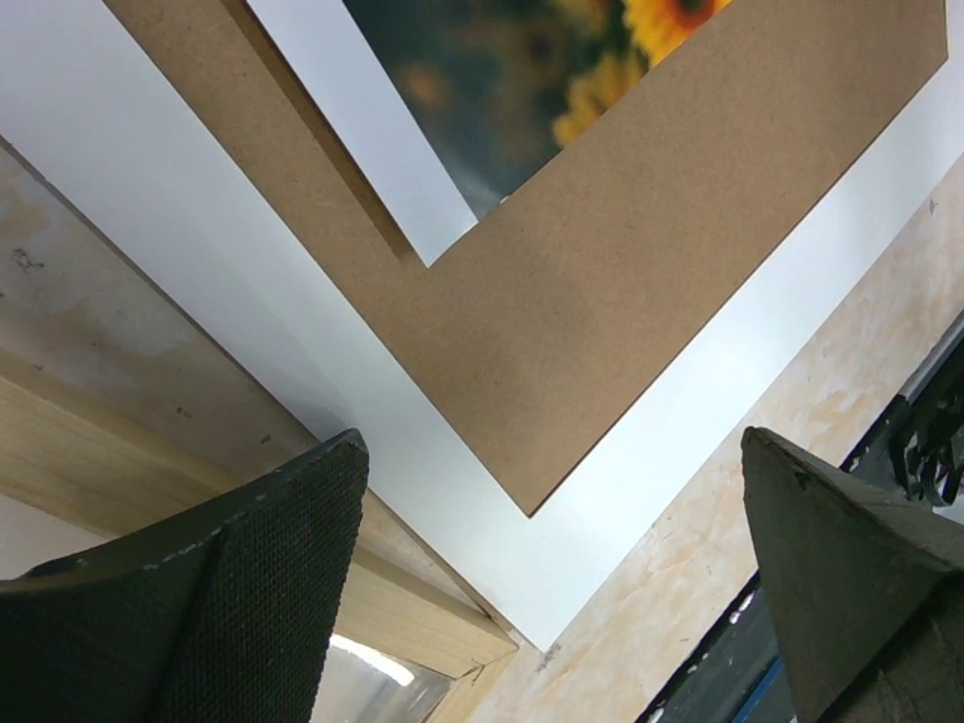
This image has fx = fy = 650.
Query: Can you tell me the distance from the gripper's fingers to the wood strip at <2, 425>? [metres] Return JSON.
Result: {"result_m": 0.100}
